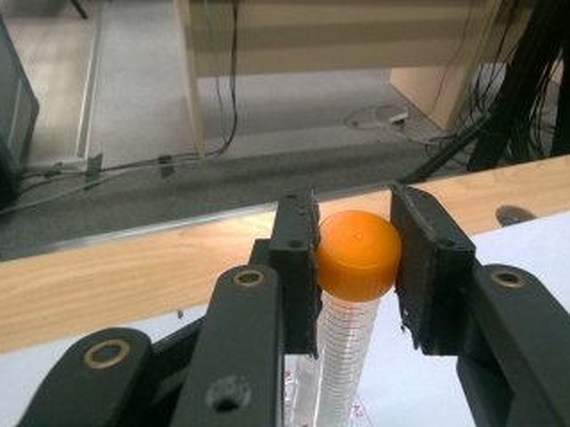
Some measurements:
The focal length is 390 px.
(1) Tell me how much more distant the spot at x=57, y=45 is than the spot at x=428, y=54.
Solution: 85 centimetres.
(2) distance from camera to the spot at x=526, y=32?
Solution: 122 centimetres.
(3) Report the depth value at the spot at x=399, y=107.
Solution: 202 centimetres.
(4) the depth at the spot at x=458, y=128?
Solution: 180 centimetres.
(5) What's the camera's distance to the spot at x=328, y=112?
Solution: 191 centimetres.
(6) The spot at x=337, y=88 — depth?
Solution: 215 centimetres.
